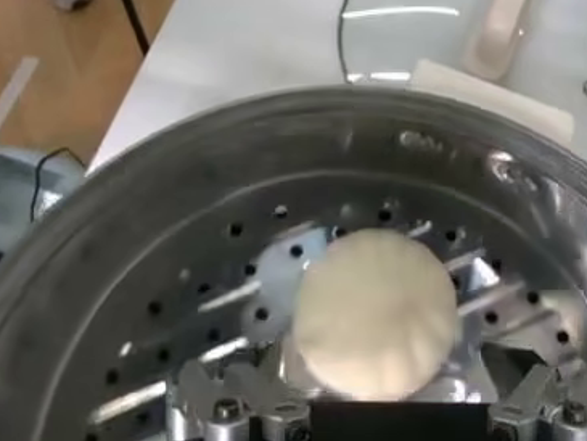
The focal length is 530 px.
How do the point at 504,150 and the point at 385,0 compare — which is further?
the point at 385,0

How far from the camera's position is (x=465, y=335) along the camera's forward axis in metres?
0.250

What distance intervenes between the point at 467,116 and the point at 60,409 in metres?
0.222

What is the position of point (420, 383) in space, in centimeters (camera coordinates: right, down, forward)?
(5.5, 7.1, 22.5)

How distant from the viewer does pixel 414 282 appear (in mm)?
222

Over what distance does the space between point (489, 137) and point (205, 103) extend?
303mm

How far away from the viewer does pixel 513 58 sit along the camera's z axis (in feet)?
1.519

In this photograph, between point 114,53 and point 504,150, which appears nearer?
point 504,150

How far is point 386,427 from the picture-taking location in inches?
5.87

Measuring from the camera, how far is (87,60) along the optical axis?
4.544 feet

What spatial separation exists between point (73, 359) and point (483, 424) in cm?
18.6

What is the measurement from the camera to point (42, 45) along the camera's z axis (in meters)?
1.412

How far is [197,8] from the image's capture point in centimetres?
50.8

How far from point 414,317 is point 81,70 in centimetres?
135.0

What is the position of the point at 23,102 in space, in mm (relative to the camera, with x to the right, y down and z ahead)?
(-639, -282, 1363)

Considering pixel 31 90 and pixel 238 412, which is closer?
pixel 238 412

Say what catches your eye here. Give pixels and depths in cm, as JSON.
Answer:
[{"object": "baozi", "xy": [373, 314], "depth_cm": 22.0}]

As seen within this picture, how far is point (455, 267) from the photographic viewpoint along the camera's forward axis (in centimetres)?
26.0
